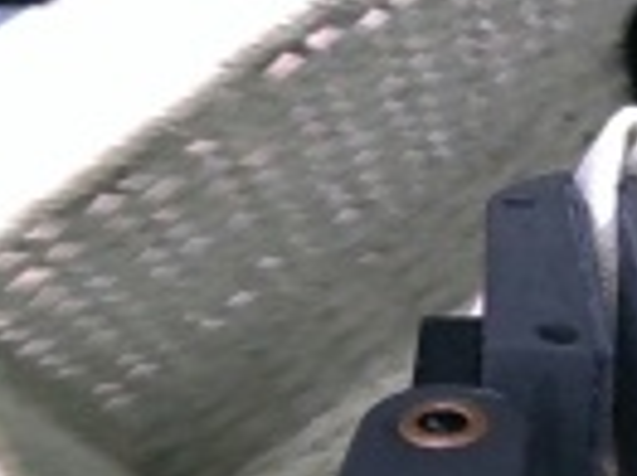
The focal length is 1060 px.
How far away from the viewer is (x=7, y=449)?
0.24 meters

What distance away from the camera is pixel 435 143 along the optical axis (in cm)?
33.8

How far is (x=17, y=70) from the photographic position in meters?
0.43

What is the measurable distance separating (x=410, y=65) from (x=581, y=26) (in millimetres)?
73

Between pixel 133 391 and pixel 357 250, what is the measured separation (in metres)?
0.08

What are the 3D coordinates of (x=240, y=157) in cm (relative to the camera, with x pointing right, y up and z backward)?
(-1.9, 2.1, -28.7)

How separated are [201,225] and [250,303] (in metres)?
0.05

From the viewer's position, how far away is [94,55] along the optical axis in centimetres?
42.9

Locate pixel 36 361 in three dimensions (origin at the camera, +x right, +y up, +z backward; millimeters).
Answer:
(-71, -33, -293)

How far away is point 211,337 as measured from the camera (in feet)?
1.11

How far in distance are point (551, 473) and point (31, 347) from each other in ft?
0.73

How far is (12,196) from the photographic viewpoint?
0.41m

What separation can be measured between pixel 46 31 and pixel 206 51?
6.7cm

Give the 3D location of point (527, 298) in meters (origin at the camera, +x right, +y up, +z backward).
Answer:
(0.018, -0.005, -0.091)

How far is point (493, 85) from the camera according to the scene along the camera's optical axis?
33.4cm

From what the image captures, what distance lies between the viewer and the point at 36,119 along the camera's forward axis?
0.42 metres

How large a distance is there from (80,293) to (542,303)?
0.21 metres

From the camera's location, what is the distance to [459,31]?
11.99 inches
